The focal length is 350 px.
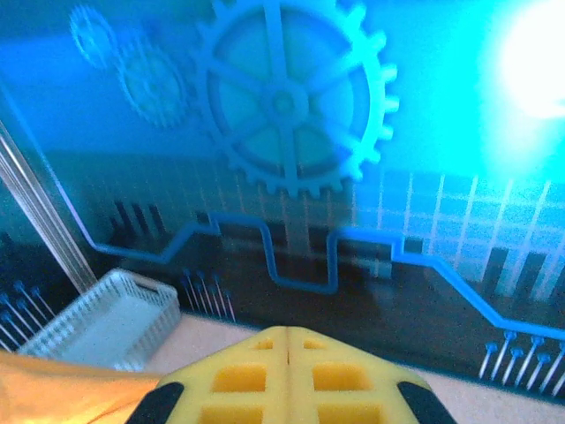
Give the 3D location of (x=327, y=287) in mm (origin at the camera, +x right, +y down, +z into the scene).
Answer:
(78, 130, 626)

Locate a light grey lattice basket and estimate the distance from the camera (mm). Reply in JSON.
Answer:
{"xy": [97, 322], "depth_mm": 809}

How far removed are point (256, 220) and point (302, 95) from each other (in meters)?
0.232

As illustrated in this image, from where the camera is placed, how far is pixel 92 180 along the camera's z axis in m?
0.680

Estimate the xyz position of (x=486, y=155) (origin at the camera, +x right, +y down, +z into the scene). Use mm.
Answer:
(238, -71, 402)

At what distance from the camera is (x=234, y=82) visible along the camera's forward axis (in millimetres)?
460

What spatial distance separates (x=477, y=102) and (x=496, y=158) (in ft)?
0.240

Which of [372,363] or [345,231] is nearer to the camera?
[372,363]

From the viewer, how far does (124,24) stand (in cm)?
46.5

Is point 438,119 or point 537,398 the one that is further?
point 537,398

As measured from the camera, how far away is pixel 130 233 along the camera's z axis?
739 mm

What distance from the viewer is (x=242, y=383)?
0.073m

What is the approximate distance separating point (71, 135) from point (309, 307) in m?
0.549

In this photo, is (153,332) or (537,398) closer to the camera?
(537,398)

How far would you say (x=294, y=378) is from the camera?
2.52 inches

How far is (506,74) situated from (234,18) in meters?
0.308

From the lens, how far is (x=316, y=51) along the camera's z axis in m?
0.402

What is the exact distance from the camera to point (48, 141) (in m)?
0.656
